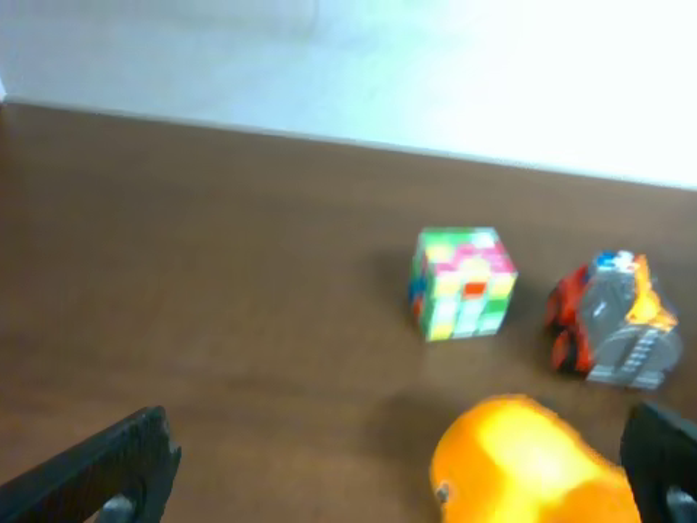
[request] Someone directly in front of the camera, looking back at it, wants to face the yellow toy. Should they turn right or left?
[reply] left
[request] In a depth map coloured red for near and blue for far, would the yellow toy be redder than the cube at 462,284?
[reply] yes
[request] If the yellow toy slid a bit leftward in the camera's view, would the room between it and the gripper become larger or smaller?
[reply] smaller
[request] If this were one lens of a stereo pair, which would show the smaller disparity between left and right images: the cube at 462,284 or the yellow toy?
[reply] the cube
